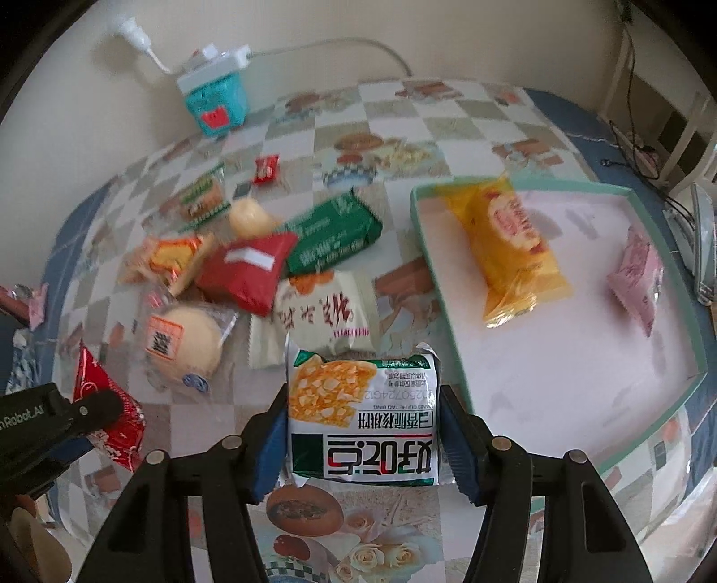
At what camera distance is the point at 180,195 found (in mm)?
269

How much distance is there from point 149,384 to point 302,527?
17.5 centimetres

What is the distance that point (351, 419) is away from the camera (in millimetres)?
94

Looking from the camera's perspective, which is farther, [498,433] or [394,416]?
[498,433]

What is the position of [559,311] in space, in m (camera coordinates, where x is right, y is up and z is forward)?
(0.149, 0.004, 0.172)

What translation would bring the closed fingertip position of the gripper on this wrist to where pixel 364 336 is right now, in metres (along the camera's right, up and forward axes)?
(0.000, 0.024, 0.038)

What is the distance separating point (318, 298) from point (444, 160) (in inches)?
7.67

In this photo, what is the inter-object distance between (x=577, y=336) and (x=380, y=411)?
0.567 ft

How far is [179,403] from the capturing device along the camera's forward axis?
0.177 m

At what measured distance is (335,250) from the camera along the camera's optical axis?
0.188 metres

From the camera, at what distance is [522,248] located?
0.473ft

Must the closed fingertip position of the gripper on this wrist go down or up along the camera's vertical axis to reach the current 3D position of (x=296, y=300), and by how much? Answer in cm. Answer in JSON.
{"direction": "up", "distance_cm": 4.7}

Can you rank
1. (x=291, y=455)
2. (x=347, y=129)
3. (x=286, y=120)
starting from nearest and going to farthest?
1. (x=291, y=455)
2. (x=347, y=129)
3. (x=286, y=120)

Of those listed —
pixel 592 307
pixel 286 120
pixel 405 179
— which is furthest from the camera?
pixel 286 120

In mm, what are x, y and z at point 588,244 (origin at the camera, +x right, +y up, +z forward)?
(213, 68, 191)

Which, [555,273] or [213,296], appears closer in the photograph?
[555,273]

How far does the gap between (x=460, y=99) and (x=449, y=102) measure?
0.026 metres

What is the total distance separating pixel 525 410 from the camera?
15.2 centimetres

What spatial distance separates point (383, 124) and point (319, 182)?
0.124 metres

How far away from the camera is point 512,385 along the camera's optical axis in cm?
15.9

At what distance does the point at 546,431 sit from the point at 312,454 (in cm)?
15.4

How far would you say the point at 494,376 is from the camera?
0.163m

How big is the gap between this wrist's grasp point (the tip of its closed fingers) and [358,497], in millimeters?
79

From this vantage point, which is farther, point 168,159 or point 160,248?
point 168,159

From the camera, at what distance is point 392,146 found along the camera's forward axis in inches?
9.95

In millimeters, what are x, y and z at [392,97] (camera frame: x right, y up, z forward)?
(41, 312, 301)

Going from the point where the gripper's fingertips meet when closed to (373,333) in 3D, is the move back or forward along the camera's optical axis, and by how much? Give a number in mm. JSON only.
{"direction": "forward", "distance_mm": 39}
